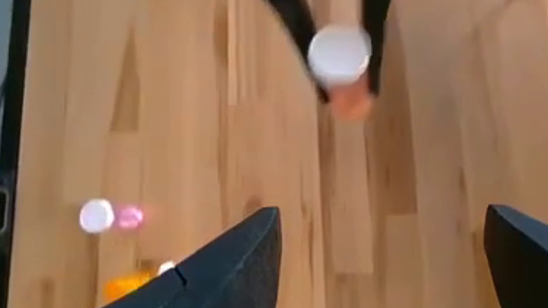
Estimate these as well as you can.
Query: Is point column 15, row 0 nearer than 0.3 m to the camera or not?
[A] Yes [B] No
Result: [B]
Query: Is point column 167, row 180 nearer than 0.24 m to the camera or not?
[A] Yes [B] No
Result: [B]
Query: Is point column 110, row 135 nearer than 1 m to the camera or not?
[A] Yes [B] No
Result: [A]
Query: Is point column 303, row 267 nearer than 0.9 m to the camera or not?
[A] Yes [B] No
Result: [A]
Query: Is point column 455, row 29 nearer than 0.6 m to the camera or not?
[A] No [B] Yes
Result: [B]
